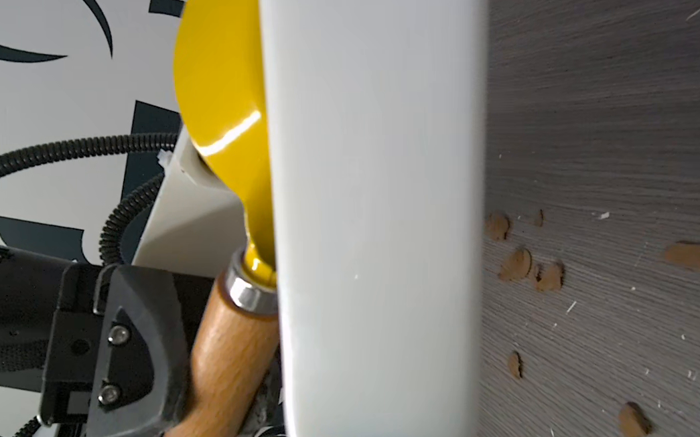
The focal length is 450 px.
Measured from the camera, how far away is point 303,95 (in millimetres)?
60

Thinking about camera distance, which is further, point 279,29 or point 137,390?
point 137,390

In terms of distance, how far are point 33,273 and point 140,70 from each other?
1.313 feet

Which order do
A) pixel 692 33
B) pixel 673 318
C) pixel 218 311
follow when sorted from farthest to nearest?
pixel 692 33, pixel 673 318, pixel 218 311

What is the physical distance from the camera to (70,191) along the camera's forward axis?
22.78 inches

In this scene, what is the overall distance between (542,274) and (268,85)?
0.287 m

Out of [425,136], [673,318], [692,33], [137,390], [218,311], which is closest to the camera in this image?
[425,136]

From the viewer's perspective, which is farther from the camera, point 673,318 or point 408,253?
point 673,318

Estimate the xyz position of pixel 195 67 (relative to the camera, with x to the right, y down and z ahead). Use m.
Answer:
(-0.030, -0.028, 0.096)

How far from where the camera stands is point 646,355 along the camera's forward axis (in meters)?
0.226

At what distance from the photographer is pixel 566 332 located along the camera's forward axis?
0.907 feet

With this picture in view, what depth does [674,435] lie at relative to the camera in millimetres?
205

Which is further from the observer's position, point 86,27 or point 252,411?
point 86,27

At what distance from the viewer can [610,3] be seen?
0.965 ft

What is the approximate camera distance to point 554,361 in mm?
280

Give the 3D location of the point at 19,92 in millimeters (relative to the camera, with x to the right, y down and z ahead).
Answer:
(-370, -130, 552)

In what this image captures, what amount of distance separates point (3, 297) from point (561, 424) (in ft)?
1.041

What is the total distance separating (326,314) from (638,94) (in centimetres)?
27.8

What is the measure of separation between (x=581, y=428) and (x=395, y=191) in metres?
0.265

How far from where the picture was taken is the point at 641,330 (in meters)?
0.231

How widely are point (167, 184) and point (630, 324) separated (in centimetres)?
24.9

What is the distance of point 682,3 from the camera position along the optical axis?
0.814ft

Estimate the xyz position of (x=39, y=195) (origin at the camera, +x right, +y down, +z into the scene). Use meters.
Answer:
(-0.366, -0.023, 0.570)
